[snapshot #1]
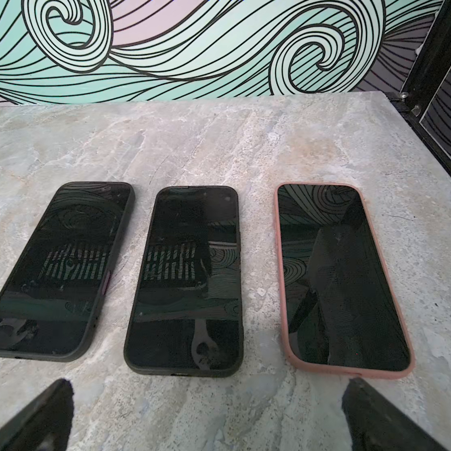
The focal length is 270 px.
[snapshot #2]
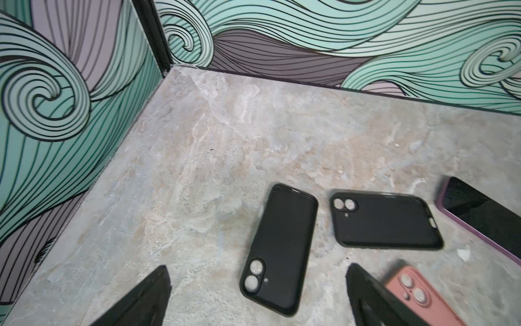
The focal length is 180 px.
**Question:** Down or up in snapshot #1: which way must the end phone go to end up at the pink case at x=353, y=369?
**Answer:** down

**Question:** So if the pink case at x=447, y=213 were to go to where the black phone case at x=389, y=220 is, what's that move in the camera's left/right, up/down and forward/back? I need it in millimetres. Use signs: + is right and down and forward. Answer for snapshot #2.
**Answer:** (-93, 9, -5)

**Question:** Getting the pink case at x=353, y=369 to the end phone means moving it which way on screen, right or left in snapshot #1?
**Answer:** left

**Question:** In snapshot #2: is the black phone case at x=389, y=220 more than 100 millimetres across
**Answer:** no

